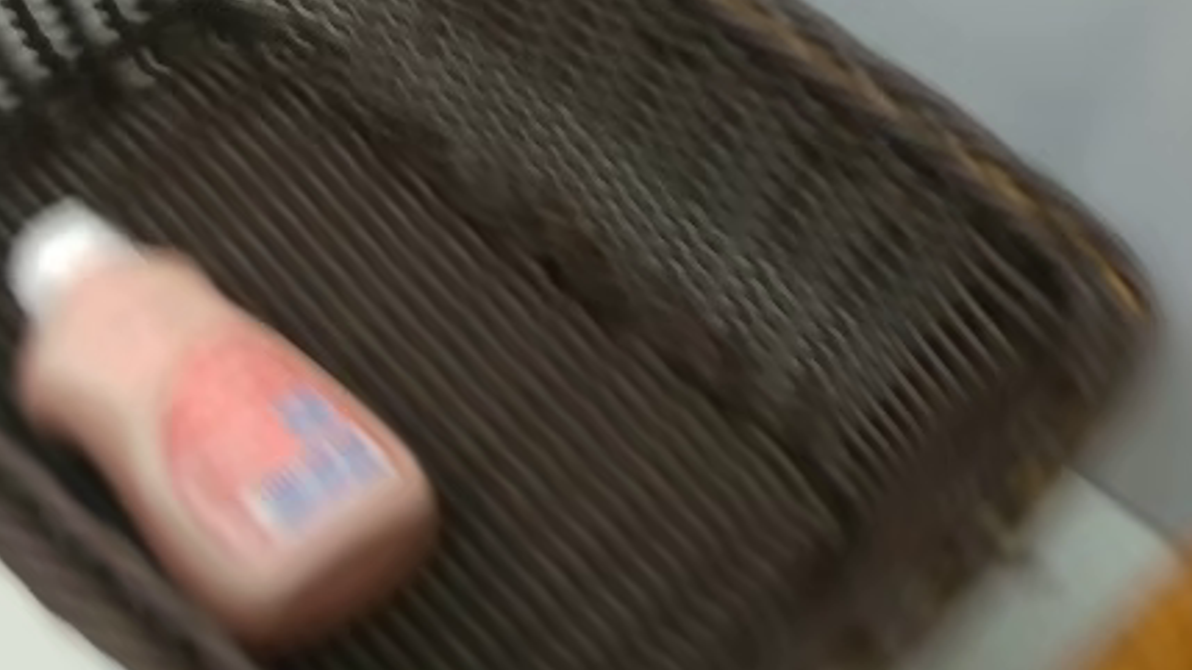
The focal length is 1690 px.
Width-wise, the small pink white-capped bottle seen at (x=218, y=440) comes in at 5.1 centimetres.
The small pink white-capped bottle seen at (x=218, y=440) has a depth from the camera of 37.3 centimetres.
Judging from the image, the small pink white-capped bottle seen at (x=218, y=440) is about 12.5 centimetres long.
